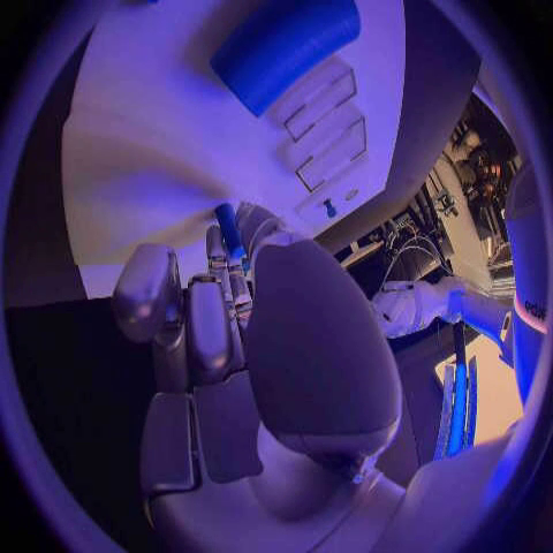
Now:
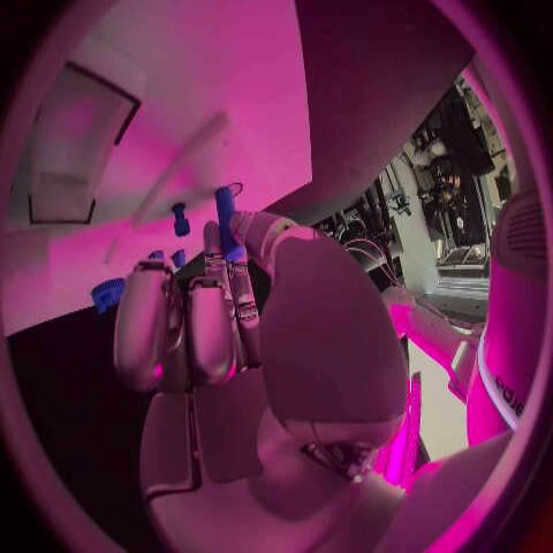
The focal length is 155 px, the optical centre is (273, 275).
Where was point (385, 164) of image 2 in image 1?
[430, 167]
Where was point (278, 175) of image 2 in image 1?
[370, 185]
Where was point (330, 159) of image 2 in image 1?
[396, 173]
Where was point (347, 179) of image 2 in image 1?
[404, 186]
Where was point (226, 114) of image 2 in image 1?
[366, 152]
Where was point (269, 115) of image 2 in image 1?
[378, 153]
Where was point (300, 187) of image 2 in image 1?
[377, 194]
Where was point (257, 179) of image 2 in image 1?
[361, 187]
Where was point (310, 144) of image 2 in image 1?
[389, 165]
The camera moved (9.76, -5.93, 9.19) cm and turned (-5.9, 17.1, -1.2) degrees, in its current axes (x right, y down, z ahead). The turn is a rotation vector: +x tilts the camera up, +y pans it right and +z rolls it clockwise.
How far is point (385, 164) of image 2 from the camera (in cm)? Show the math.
Match in image 1: (430, 167)
Lens distortion: too large to triangulate
Depth by eye ≈ 23.7 cm
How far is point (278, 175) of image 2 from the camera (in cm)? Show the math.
Match in image 1: (370, 185)
Lens distortion: too large to triangulate
Depth by eye ≈ 16.2 cm
